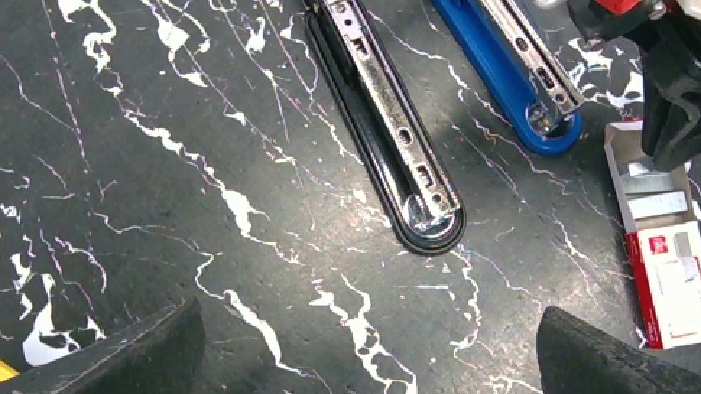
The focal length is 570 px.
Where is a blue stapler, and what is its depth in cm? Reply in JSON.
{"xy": [531, 85], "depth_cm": 31.4}
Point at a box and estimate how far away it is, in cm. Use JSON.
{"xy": [668, 260], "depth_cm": 31.7}
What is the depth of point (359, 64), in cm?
30.4
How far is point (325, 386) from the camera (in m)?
0.31
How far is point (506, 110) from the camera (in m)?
0.33
